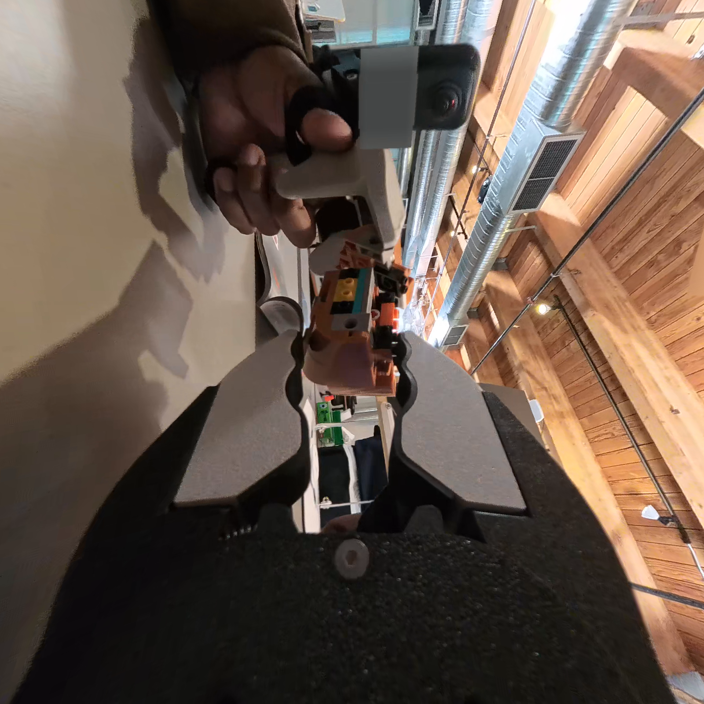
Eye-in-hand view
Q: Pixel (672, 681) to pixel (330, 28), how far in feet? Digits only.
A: 21.0
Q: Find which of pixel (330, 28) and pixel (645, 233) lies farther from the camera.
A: pixel (330, 28)
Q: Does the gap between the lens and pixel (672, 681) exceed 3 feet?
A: yes
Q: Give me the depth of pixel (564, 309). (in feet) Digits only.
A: 10.7
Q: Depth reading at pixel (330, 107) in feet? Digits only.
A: 0.5
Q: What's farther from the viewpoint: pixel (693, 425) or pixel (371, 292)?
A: pixel (693, 425)
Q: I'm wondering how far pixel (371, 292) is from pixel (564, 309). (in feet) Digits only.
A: 12.9
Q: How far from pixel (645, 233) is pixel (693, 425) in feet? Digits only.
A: 5.0
